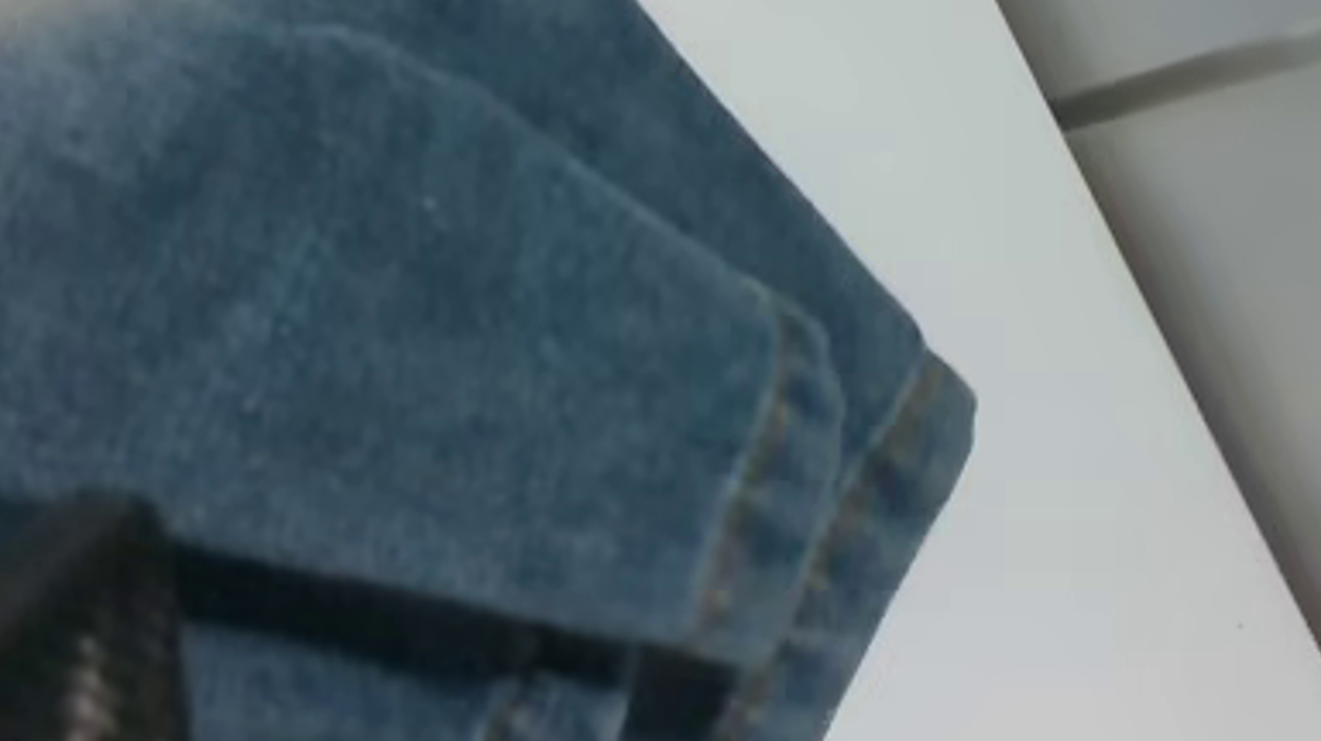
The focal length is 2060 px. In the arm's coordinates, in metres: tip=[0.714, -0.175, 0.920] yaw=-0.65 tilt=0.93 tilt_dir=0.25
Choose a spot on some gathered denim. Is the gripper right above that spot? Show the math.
Gathered denim: at (259, 180)
Where the gripper would land: (38, 695)
Gap right in the image ≈ 0.011 m
Gap up in the image ≈ 0.057 m
Image right, in the arm's axes = (cos(yaw), sin(yaw)) = (cos(-0.65), sin(-0.65)) = (0.796, -0.605)
Image up, in the arm's axes = (-sin(yaw), cos(yaw)) = (0.605, 0.796)
Move = gap right × image right + gap up × image up = 0.011 × (0.796, -0.605) + 0.057 × (0.605, 0.796) = (0.043, 0.039) m
Goal = tip + move = (0.714, -0.175) + (0.043, 0.039) = (0.757, -0.136) m
Length of the move = √(0.043² + 0.039²) = 0.058 m
Lined up (within 0.02 m)? 0.058 ≥ 0.02, so no
